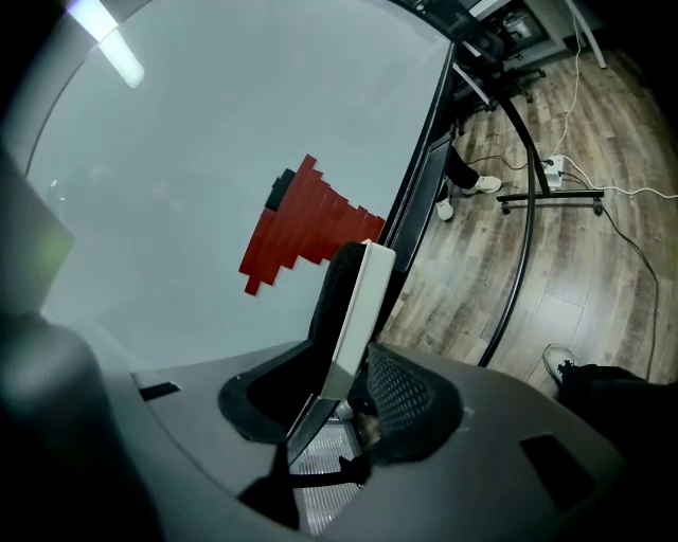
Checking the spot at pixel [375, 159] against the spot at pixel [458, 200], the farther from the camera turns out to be the spot at pixel [458, 200].
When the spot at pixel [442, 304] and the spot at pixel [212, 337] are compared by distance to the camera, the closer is the spot at pixel [212, 337].
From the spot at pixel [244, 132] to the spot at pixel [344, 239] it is 122 mm.
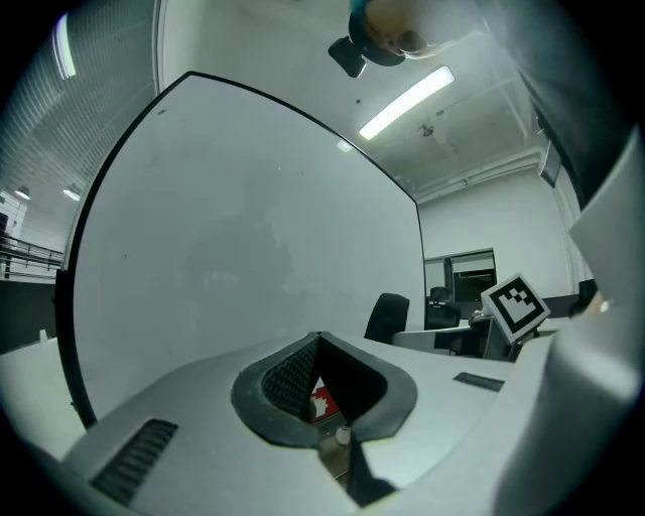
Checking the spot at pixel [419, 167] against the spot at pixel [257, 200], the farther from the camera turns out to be the spot at pixel [419, 167].
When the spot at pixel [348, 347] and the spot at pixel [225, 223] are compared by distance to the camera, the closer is the spot at pixel [348, 347].
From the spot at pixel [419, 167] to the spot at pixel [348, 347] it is 2960 mm.
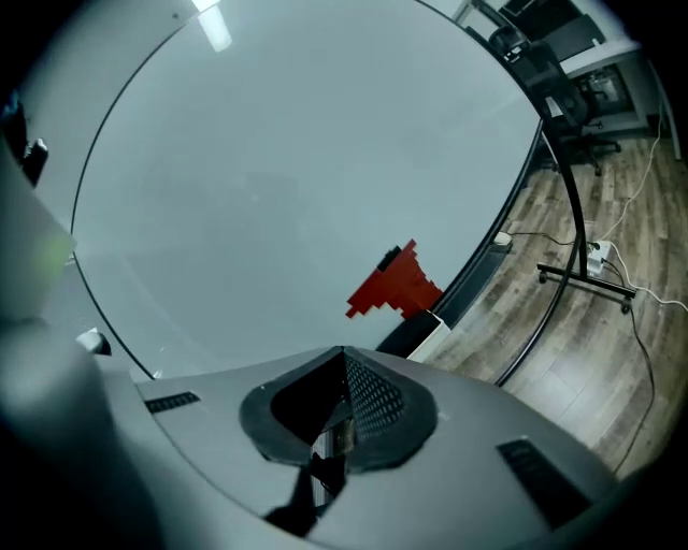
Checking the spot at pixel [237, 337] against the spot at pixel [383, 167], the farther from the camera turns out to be the spot at pixel [237, 337].
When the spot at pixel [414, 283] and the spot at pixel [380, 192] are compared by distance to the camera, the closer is the spot at pixel [380, 192].
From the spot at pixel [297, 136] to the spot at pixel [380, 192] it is 110 mm.
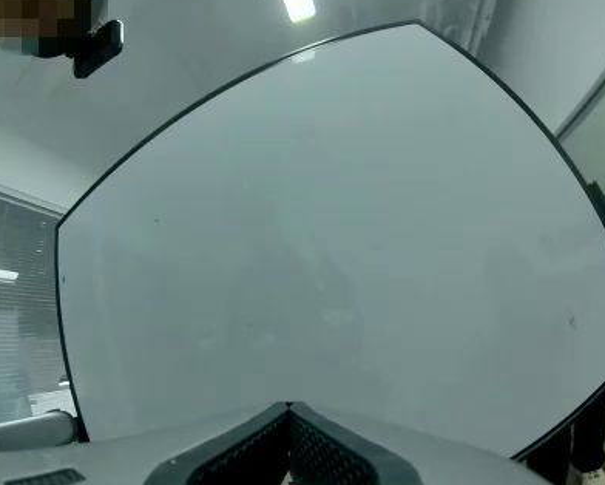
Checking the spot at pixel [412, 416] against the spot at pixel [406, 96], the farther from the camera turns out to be the spot at pixel [406, 96].
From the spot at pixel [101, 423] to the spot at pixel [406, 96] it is 877 mm.
